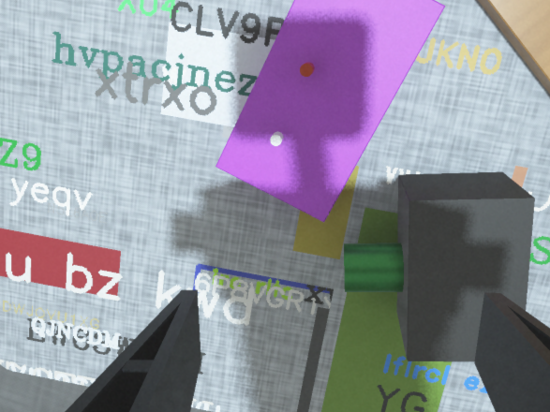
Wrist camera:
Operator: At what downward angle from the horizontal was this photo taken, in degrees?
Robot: 72
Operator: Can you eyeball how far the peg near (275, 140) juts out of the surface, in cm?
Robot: 0.8
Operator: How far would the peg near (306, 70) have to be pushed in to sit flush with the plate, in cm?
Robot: 1.5
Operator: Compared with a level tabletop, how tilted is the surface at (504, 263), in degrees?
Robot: 0
